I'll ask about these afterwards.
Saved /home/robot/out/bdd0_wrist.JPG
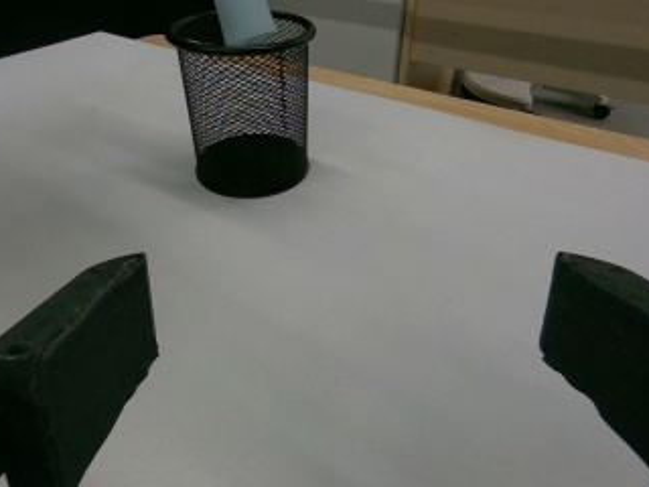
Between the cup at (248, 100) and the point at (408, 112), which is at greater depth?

The point at (408, 112).

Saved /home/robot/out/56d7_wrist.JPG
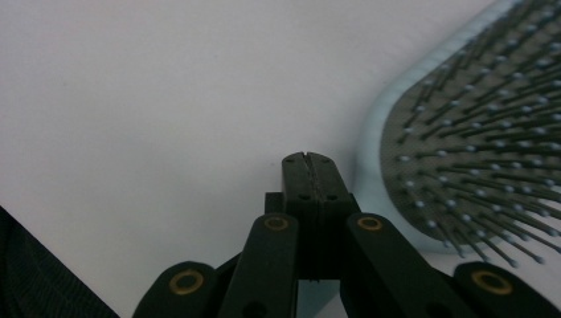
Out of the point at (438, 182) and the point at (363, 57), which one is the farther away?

The point at (363, 57).

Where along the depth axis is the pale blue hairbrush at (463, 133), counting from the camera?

99 millimetres.

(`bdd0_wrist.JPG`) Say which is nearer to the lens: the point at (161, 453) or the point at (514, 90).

The point at (161, 453).

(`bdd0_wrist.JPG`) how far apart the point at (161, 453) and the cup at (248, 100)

188 millimetres.

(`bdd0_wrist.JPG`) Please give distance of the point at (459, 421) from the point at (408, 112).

301 millimetres.

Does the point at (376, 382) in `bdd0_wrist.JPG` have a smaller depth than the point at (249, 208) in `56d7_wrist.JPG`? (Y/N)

N.

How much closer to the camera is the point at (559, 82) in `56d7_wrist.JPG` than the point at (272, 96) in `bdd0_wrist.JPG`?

162 millimetres.

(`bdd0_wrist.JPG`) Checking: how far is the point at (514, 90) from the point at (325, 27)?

842 millimetres.

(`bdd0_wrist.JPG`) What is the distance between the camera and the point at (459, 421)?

177 millimetres.

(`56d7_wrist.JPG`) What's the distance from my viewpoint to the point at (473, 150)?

99 millimetres.

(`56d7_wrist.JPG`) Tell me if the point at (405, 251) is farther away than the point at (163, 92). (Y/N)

N.

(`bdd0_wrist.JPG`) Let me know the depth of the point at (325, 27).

1521 millimetres.

